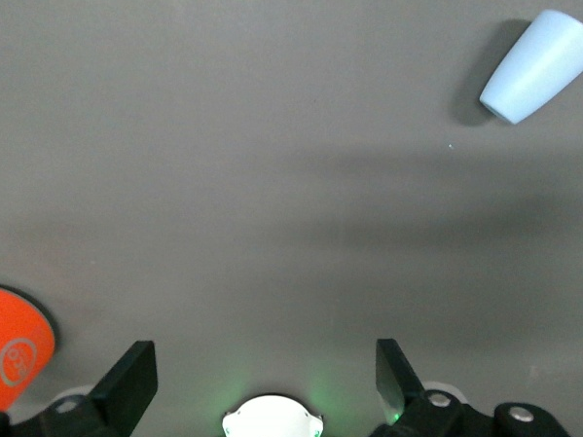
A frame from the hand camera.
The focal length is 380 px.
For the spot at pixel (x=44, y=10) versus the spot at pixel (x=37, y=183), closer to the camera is the spot at pixel (x=44, y=10).
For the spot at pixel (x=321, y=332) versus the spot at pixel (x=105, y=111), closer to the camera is the spot at pixel (x=105, y=111).
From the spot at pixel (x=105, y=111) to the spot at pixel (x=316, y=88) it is 275 millimetres.
